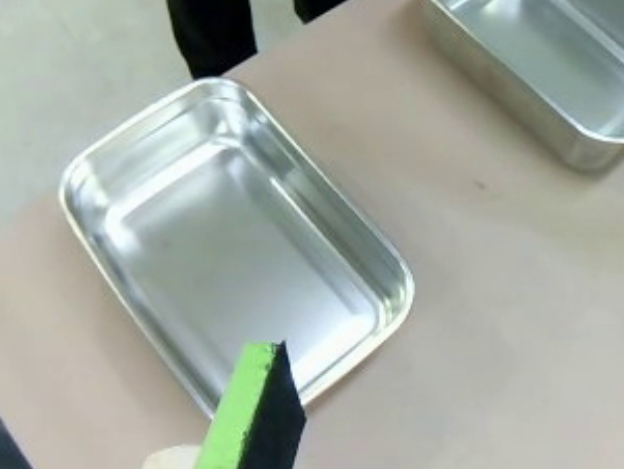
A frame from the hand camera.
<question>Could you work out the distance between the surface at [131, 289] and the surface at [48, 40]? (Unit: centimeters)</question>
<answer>Approximately 136.6 cm.</answer>
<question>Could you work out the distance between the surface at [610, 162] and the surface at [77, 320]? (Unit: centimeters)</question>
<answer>Approximately 35.3 cm.</answer>
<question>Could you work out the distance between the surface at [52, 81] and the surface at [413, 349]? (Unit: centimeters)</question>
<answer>Approximately 137.0 cm.</answer>
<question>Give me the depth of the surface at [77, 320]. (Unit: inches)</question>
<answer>Depth: 16.9 in.</answer>
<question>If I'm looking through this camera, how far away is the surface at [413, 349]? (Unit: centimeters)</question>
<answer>Looks like 42.6 cm.</answer>
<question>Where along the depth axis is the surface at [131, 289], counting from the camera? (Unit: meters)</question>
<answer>Roughly 0.434 m.</answer>
